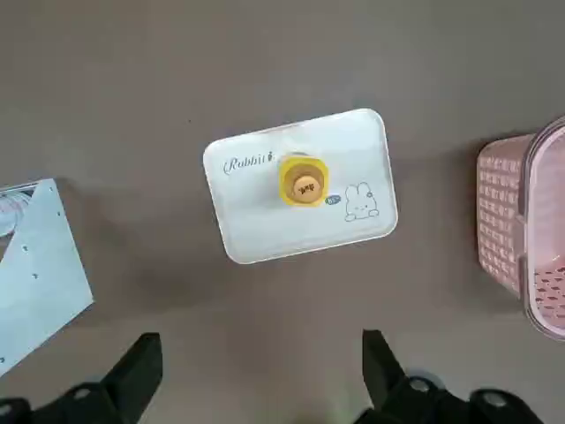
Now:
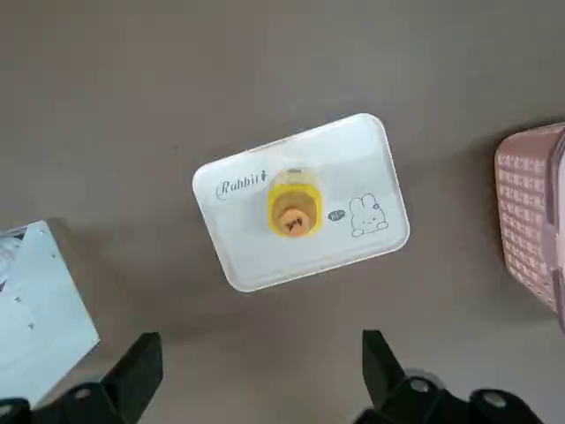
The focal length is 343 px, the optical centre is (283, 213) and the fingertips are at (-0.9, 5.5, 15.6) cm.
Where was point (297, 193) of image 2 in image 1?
[308, 165]
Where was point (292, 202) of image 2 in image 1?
[305, 171]
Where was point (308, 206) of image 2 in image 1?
[319, 176]
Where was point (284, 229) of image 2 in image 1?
[297, 194]
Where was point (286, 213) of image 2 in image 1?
[300, 179]
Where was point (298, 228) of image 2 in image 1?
[310, 193]
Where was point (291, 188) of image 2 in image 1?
[303, 161]
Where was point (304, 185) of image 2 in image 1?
[314, 159]
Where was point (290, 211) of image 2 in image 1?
[304, 178]
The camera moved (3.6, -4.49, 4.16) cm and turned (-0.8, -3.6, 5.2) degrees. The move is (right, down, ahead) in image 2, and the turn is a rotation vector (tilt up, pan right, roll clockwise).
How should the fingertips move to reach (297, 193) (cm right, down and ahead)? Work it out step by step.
Match in image 1: (308, 165)
Lens distortion: small
Without the rotation = (308, 165) rotated by (0.8, 3.6, -5.2) degrees = (325, 157)
Shift in y = 157 - 193 = -36 px
Pixels from centre = 157 - 213 = -56 px
Depth = (focal length * move down - pixels from centre * move ahead) / shift = (343 * (-4.49) - (-56) * 4.16) / (-36) = (-1540.07 - (-232.96)) / (-36) = -1307.11 / (-36) = 36.3 cm
Right of the camera = (x - centre x) * depth / focal length = (297 - 283) * 36.3 / 343 = 1.5 cm
Down from the camera = (y - centre y) * depth / focal length = (193 - 213) * 36.3 / 343 = -2.1 cm
Offset = (right, down, depth) - fingertips = (1.5, -2.1, 36.3) - (-0.9, 5.5, 15.6) = (2.4, -7.6, 20.7) cm
Would the fingertips close on that exact spot? no
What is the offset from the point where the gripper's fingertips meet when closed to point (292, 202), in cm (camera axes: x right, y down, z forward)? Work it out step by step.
Match in image 1: (305, 171)
Lens distortion: small
Without the rotation = (305, 171) rotated by (0.8, 3.6, -5.2) degrees = (323, 163)
Shift in y = 163 - 202 = -39 px
Pixels from centre = 163 - 213 = -50 px
Depth = (focal length * move down - pixels from centre * move ahead) / shift = (343 * (-4.49) - (-50) * 4.16) / (-39) = (-1540.07 - (-208)) / (-39) = -1332.07 / (-39) = 34.2 cm
Right of the camera = (x - centre x) * depth / focal length = (292 - 283) * 34.2 / 343 = 0.9 cm
Down from the camera = (y - centre y) * depth / focal length = (202 - 213) * 34.2 / 343 = -1.1 cm
Offset = (right, down, depth) - fingertips = (0.9, -1.1, 34.2) - (-0.9, 5.5, 15.6) = (1.8, -6.6, 18.6) cm
Would the fingertips close on that exact spot? no
